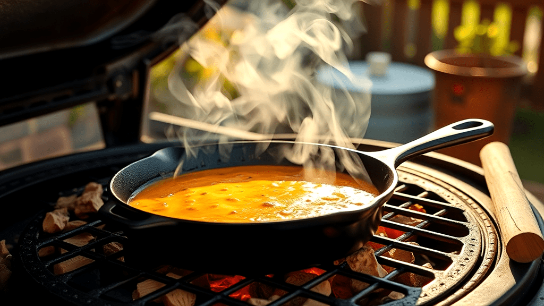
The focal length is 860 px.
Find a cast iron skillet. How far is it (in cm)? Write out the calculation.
Location: (260, 236)
Edge pixels: (127, 234), (491, 133)
Size in the image = sqrt((491 - 127)**2 + (234 - 133)**2) = 378 px
Actual size ~ 36.8 cm
Distance = focal length * actual size / size in the image = 860 * 36.8 / 378 = 83.7 cm
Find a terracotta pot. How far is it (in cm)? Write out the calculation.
Location: (476, 94)
Edge pixels: (469, 54), (479, 164)
Size in the image = sqrt((479 - 469)**2 + (164 - 54)**2) = 110 px
Actual size ~ 26.5 cm
Distance = focal length * actual size / size in the image = 860 * 26.5 / 110 = 207.2 cm
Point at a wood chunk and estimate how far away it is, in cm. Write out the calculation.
Location: (364, 266)
Edge pixels: (362, 290), (366, 246)
Size in the image = sqrt((366 - 362)**2 + (290 - 246)**2) = 44 px
Actual size ~ 4.6 cm
Distance = focal length * actual size / size in the image = 860 * 4.6 / 44 = 89.9 cm
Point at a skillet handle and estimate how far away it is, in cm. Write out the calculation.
Location: (436, 140)
Edge pixels: (367, 153), (492, 124)
Size in the image = sqrt((492 - 367)**2 + (153 - 124)**2) = 128 px
Actual size ~ 14.9 cm
Distance = focal length * actual size / size in the image = 860 * 14.9 / 128 = 100.1 cm
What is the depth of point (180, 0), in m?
1.25
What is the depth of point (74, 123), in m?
2.25
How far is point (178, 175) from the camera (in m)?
1.08
